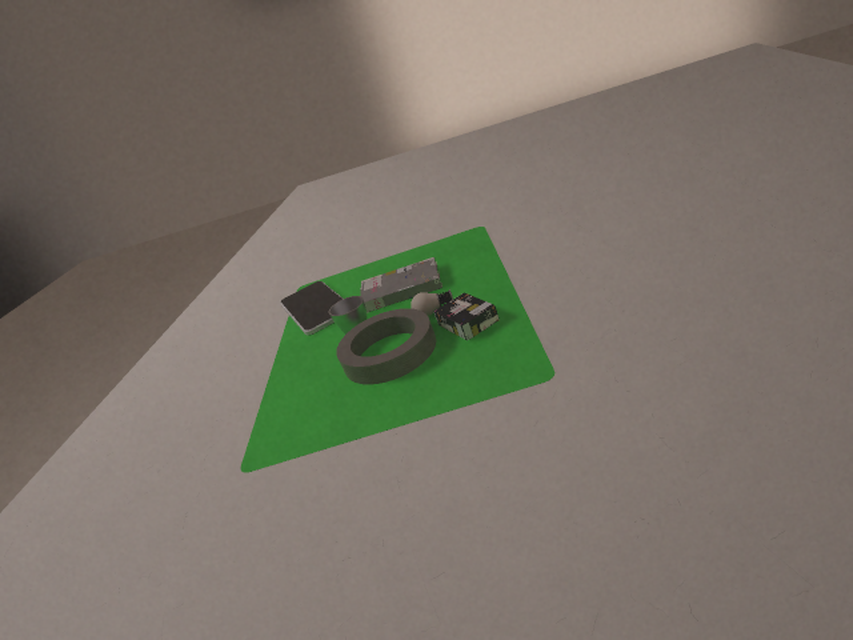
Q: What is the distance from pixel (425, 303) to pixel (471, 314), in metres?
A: 0.072
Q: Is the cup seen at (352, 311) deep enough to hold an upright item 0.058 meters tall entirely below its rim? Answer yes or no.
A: No.
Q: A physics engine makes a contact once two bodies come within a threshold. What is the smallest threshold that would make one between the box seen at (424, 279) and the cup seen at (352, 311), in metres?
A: 0.017
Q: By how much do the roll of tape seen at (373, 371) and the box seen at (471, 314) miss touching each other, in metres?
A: 0.011
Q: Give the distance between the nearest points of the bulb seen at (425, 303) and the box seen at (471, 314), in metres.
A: 0.011
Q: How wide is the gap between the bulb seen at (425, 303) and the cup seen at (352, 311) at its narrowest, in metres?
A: 0.059
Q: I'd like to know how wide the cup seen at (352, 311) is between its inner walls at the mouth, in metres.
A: 0.042
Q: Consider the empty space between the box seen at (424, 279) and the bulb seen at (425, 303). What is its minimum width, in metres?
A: 0.044
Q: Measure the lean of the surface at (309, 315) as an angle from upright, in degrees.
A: 90
